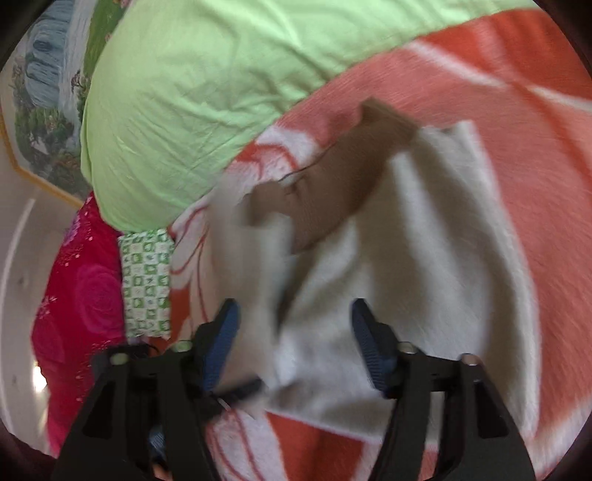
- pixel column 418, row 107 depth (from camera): 18.6 cm
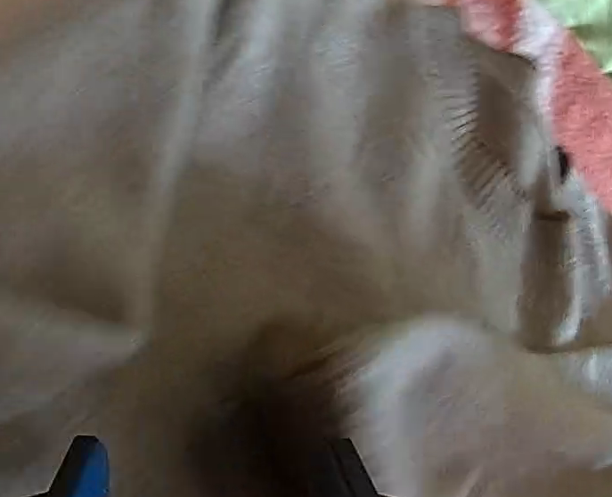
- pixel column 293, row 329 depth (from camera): 17.6 cm
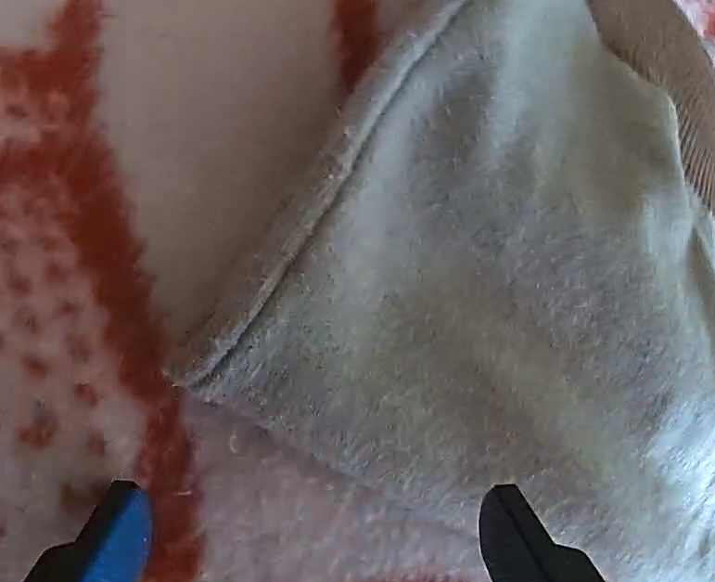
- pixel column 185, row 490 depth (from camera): 11.3 cm
